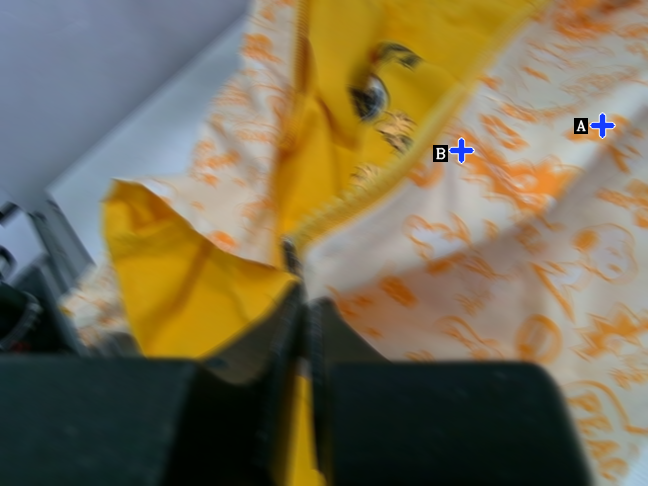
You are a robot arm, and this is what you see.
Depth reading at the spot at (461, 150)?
17.8 centimetres.
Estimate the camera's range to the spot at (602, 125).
18.7 centimetres.
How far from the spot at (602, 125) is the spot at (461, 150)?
7.3 centimetres.
